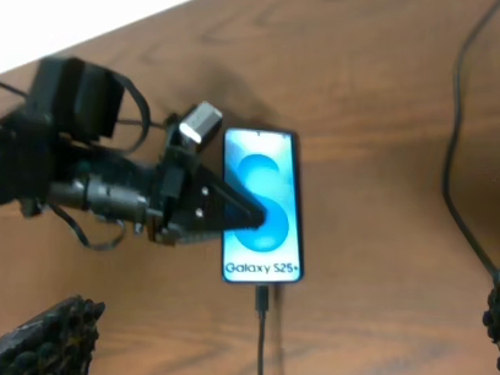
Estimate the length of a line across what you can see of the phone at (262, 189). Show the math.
Physical span ~ 15.6 cm
Endpoints: (262, 130), (262, 282)
Apparent span = 282 - 130 = 152 px
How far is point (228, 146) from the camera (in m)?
0.406
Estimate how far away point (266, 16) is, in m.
0.559
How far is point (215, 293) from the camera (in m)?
0.403
